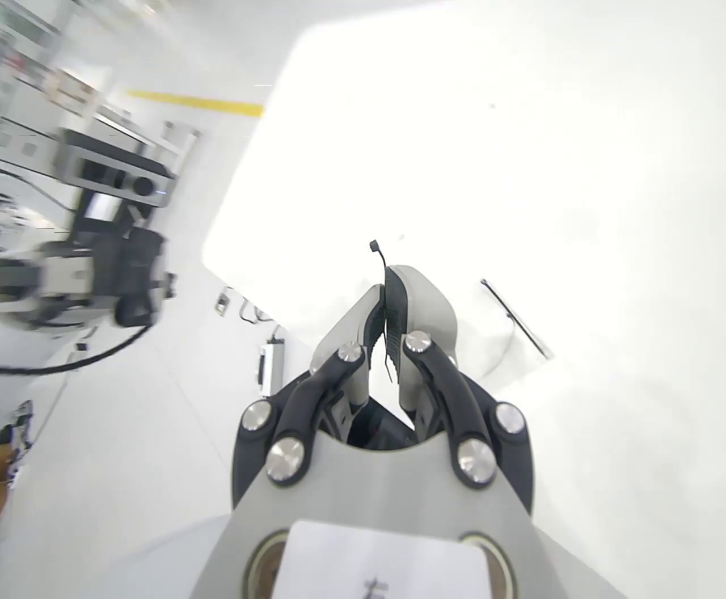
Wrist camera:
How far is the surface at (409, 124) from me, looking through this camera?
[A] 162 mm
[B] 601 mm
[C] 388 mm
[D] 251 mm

[C] 388 mm

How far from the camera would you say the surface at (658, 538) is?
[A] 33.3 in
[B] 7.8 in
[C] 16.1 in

[B] 7.8 in

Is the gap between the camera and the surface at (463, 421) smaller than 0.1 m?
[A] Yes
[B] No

[A] Yes

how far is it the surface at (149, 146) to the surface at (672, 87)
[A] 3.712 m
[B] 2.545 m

[A] 3.712 m

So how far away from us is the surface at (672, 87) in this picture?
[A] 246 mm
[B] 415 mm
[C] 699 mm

[A] 246 mm

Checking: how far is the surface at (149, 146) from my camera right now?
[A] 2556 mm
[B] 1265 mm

[A] 2556 mm

